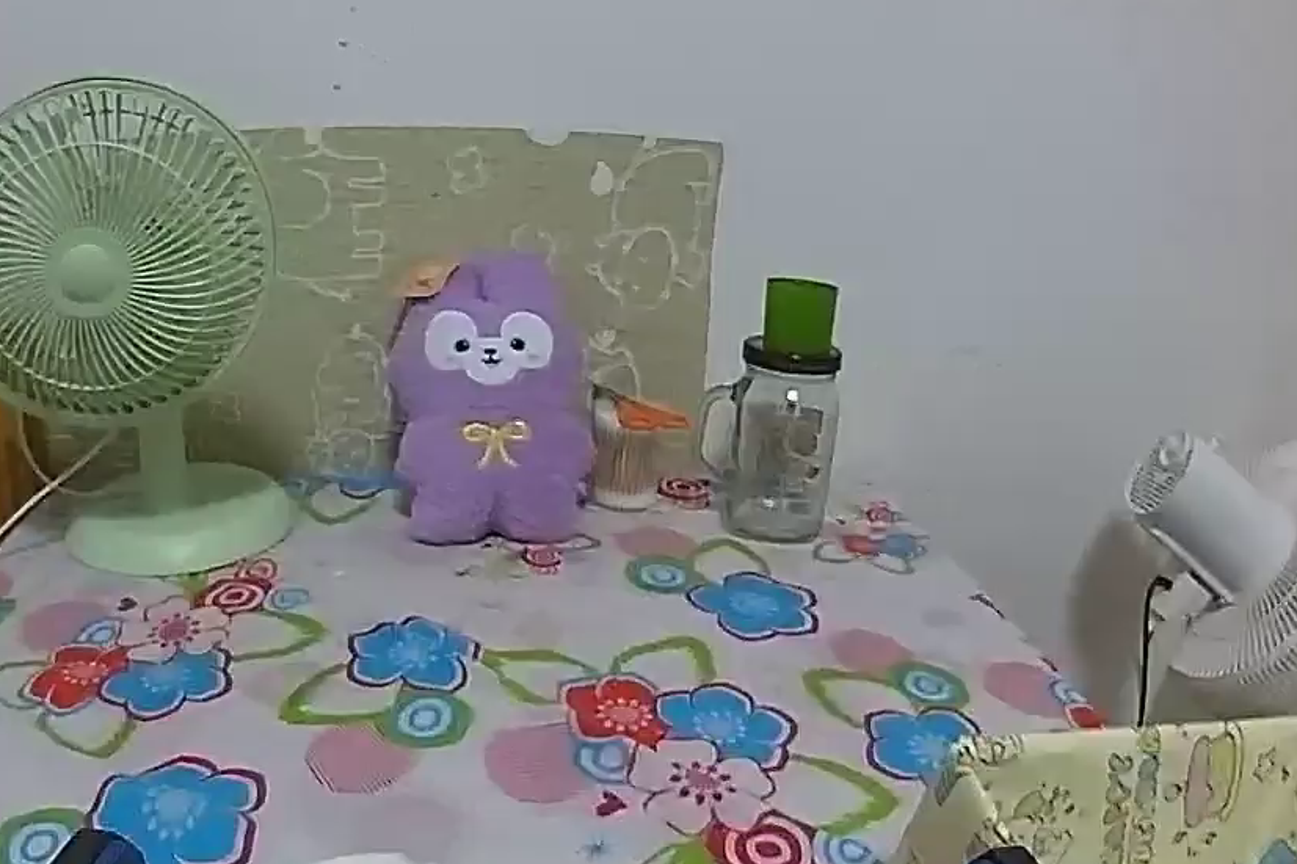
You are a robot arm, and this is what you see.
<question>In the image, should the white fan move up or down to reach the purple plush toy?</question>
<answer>up</answer>
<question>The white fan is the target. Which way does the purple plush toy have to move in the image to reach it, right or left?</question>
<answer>right</answer>
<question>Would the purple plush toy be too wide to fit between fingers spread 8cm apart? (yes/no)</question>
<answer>yes</answer>
